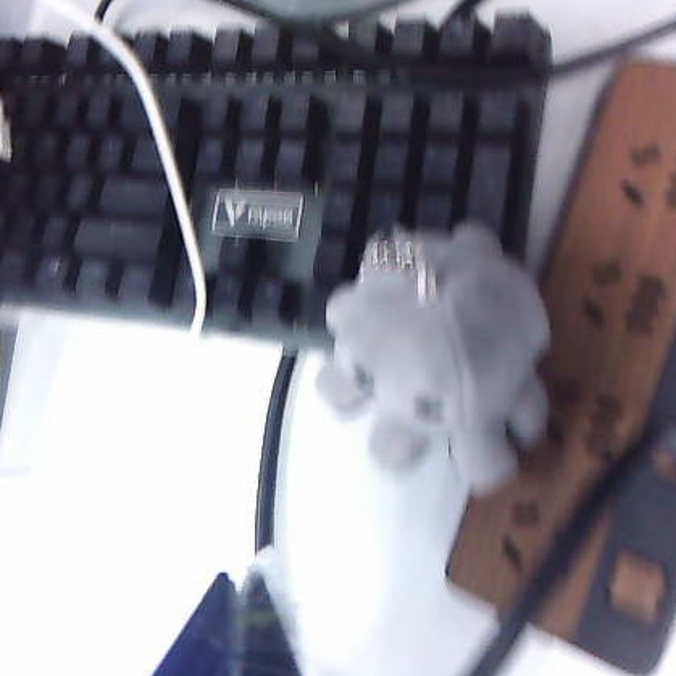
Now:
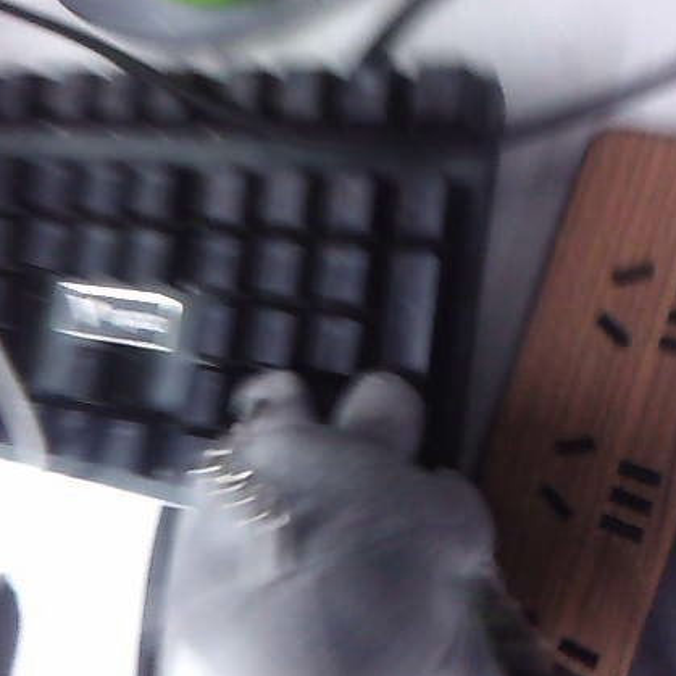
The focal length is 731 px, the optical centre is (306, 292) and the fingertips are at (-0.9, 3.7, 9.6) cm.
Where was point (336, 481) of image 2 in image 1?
[460, 253]
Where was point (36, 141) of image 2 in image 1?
[200, 82]
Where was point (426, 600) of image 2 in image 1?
[522, 319]
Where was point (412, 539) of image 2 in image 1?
[509, 286]
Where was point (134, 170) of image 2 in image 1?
[280, 99]
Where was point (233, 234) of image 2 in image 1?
[356, 142]
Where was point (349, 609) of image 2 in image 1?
[477, 312]
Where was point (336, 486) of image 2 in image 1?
[461, 255]
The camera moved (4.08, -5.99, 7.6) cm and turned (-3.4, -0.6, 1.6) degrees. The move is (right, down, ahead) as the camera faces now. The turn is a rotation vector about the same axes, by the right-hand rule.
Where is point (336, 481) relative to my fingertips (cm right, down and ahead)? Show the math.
Same point in image 1: (460, 253)
Lens distortion: small
Corrected for the turn = (460, 253) rotated by (3.4, 0.6, -1.6) degrees = (467, 205)
Shift in y = 205 - 481 = -276 px
Pixels from centre = 205 - 292 = -87 px
Depth = (focal length · move down - pixels from centre · move ahead) / shift = (731 · (-5.99) - (-87) · 7.6) / (-276) = (-4378.69 - (-661.2)) / (-276) = -3717.49 / (-276) = 13.5 cm
Right of the camera = (x - centre x) · depth / focal length = (336 - 306) · 13.5 / 731 = 0.6 cm
Down from the camera = (y - centre y) · depth / focal length = (481 - 292) · 13.5 / 731 = 3.5 cm
From the fingertips = (right, down, depth) - fingertips = (0.6, 3.5, 13.5) - (-0.9, 3.7, 9.6) = (1.5, -0.2, 3.9) cm
Is that point where the fingertips would close? no
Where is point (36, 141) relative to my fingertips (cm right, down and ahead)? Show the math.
Same point in image 1: (200, 82)
Lens distortion: small
Corrected for the turn = (200, 82) rotated by (3.4, 0.6, -1.6) degrees = (199, 38)
Shift in x = 199 - 36 = 163 px
Pixels from centre = 199 - 306 = -107 px
Depth = (focal length · move right - pixels from centre · move ahead) / shift = (731 · 4.08 - (-107) · 7.6) / 163 = (2982.48 - (-813.2)) / 163 = 3795.68 / 163 = 23.3 cm
Right of the camera = (x - centre x) · depth / focal length = (36 - 306) · 23.3 / 731 = -8.6 cm
Down from the camera = (y - centre y) · depth / focal length = (141 - 292) · 23.3 / 731 = -4.8 cm
From the fingertips = (right, down, depth) - fingertips = (-8.6, -4.8, 23.3) - (-0.9, 3.7, 9.6) = (-7.7, -8.5, 13.7) cm
Is that point where the fingertips would close? no
